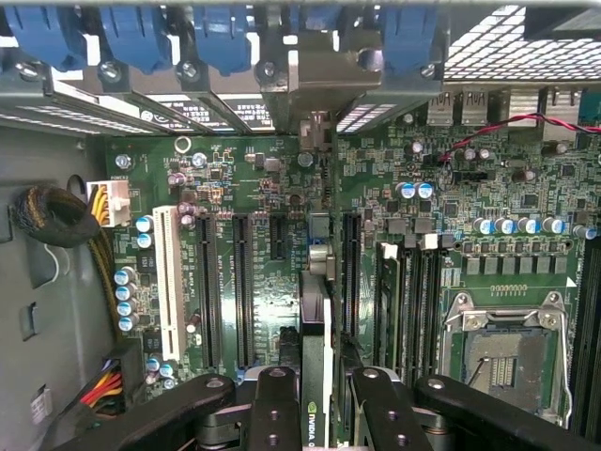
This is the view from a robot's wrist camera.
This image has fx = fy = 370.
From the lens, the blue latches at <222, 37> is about 8.1 centimeters away.
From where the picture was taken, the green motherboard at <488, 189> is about 20.8 centimeters away.
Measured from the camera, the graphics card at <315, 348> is 13.0 centimeters away.
